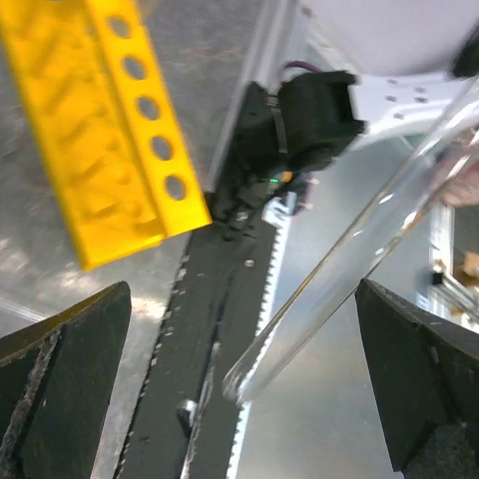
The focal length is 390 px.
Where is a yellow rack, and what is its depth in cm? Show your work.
Location: (85, 69)
Endpoints: (36, 135), (165, 89)
Size in the image = √((165 − 36)² + (135 − 89)²) = 137 px
Actual size ≈ 11.4 cm
Distance = focal length × actual size ÷ size in the image = 390 × 11.4 ÷ 137 = 32.5 cm
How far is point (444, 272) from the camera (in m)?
0.73
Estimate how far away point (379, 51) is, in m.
0.68
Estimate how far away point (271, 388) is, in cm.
44.5
